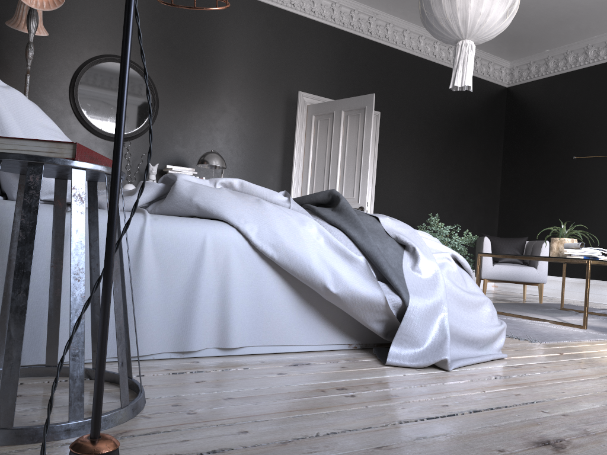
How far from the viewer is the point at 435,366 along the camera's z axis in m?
2.37

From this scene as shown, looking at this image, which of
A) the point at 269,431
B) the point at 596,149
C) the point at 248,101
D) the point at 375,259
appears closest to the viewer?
the point at 269,431

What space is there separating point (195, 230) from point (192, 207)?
0.64 ft

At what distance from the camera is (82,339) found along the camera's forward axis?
1302 millimetres

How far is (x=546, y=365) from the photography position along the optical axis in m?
2.59

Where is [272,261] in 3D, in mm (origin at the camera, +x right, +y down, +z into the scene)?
(-137, 106, 2357)

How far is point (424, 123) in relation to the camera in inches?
320

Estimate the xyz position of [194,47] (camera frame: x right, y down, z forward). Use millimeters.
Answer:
(-1269, -2229, 6133)

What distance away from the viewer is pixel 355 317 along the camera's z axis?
2.41 metres

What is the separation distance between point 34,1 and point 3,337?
2.99 metres

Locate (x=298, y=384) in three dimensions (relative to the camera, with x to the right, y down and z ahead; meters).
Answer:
(-0.02, 0.53, 1.88)

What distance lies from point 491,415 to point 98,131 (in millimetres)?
5032

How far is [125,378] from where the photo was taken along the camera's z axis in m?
1.41

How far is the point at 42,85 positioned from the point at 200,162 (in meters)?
1.73

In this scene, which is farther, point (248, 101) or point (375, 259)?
point (248, 101)

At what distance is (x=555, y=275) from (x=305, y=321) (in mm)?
6893

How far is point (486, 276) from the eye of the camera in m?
6.66

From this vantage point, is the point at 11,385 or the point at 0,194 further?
the point at 0,194

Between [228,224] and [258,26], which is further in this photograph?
[258,26]

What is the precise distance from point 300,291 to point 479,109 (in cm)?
739

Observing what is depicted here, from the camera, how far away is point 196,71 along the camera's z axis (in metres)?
6.15

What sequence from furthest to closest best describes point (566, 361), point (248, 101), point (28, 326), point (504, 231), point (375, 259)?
point (504, 231) → point (248, 101) → point (566, 361) → point (375, 259) → point (28, 326)

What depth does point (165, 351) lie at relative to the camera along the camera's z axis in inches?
82.9
